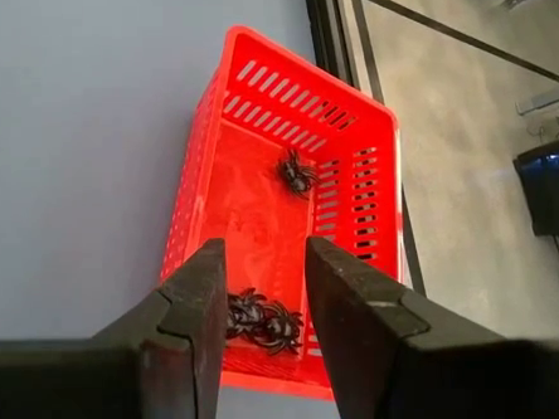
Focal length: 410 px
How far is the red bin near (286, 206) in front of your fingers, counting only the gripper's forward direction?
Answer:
5.2 inches
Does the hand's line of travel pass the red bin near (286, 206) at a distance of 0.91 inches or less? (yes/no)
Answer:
no
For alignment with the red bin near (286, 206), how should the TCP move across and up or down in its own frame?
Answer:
right: 1.1 inches, then down: 1.5 inches
